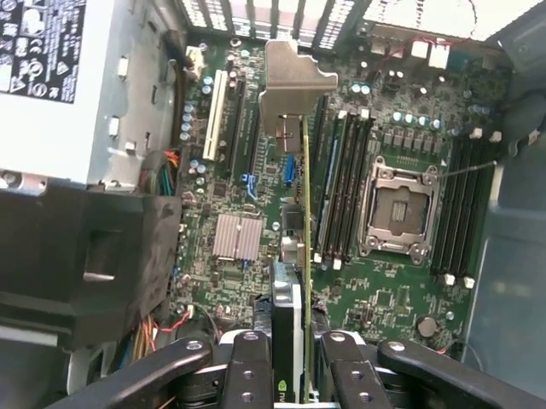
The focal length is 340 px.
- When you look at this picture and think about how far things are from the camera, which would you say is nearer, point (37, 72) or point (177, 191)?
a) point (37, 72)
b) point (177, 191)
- a
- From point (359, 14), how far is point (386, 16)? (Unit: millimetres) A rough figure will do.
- 24 mm.
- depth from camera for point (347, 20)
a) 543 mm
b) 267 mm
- b
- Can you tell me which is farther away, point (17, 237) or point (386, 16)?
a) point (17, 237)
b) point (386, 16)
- b
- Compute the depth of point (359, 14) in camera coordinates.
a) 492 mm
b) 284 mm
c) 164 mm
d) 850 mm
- b
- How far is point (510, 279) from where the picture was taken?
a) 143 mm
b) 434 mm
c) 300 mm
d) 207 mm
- c
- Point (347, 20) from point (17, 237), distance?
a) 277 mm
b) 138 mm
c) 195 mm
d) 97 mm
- a
